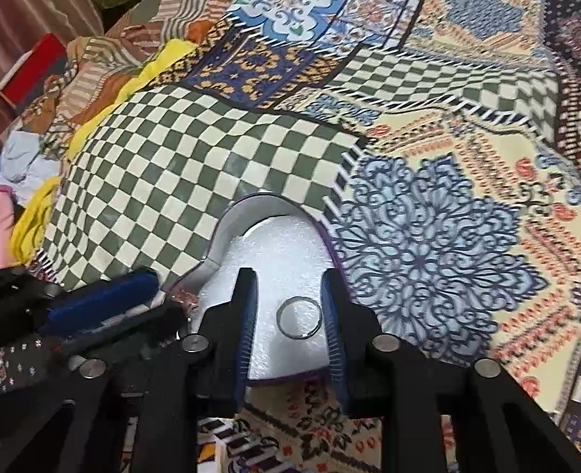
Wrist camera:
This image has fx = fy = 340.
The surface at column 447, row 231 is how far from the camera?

About 0.175 meters

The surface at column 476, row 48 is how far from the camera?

About 0.292 meters

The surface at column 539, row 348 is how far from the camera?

About 0.123 meters

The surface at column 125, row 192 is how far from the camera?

About 0.227 meters

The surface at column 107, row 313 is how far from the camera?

About 0.124 meters

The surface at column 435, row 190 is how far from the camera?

About 0.184 meters

